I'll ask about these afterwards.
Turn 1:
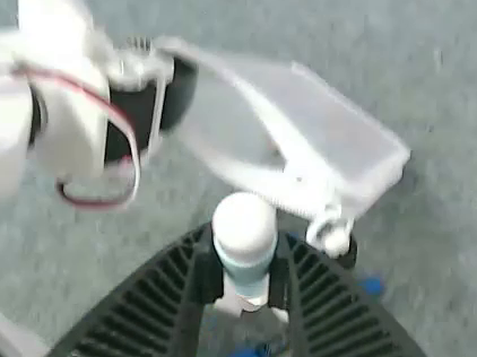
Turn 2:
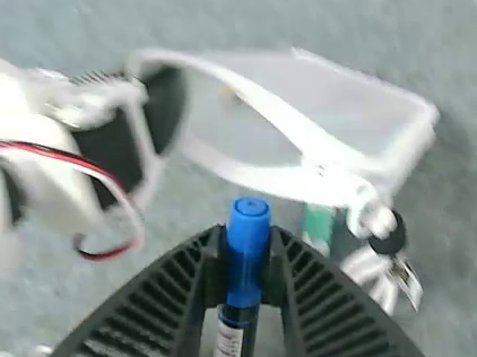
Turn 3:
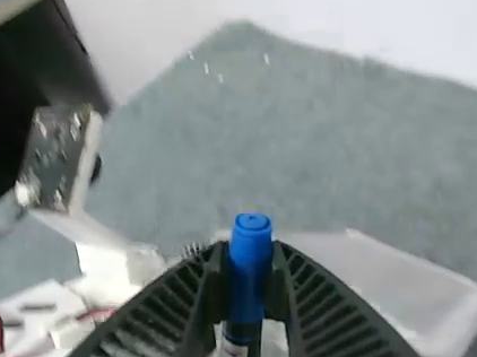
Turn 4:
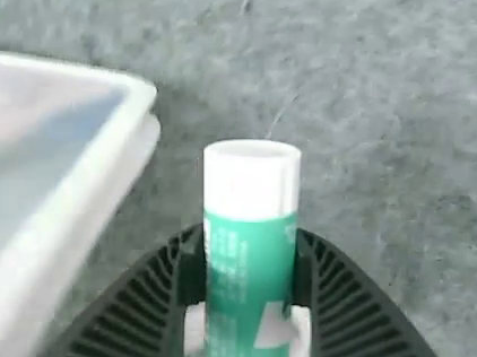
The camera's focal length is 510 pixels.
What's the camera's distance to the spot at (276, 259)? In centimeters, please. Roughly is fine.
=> ~12cm.
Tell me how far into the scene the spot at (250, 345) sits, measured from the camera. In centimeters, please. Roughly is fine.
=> ~13cm.
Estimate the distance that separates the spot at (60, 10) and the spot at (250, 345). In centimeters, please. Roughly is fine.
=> ~22cm.
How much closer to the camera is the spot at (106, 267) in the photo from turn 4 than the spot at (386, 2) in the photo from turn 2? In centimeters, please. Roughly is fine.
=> 26cm.
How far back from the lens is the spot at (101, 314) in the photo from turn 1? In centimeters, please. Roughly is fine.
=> ~10cm.
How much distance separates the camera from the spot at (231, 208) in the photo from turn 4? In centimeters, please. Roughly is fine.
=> ~12cm.
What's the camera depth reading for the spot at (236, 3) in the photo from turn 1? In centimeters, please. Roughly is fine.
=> ~58cm.
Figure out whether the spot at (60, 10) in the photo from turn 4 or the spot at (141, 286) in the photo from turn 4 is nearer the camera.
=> The spot at (141, 286) in the photo from turn 4.
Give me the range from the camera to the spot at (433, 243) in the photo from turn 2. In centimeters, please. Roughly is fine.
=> ~39cm.
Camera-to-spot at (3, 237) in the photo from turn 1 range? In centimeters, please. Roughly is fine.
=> ~43cm.
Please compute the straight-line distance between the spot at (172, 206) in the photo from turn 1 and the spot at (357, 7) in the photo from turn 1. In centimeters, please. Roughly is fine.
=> ~33cm.
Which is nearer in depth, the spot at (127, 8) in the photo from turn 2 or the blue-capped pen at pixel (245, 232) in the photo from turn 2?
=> The blue-capped pen at pixel (245, 232) in the photo from turn 2.
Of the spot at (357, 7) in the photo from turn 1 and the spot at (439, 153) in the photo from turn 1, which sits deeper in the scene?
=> The spot at (357, 7) in the photo from turn 1.
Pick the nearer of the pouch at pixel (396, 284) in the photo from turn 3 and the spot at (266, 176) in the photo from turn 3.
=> The pouch at pixel (396, 284) in the photo from turn 3.
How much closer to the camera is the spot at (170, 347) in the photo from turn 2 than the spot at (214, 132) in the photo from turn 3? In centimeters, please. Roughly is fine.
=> 62cm.
